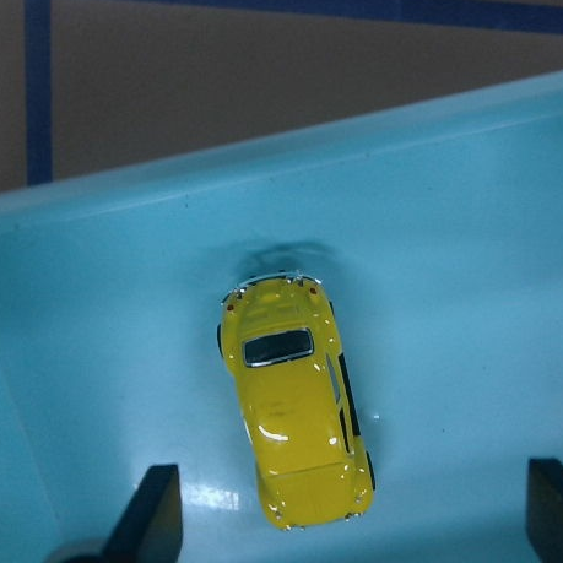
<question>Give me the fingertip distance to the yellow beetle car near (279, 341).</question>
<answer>5.2 cm.</answer>
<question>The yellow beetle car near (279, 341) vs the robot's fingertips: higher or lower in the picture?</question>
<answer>Higher.</answer>
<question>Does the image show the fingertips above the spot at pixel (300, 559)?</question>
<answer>Yes.</answer>
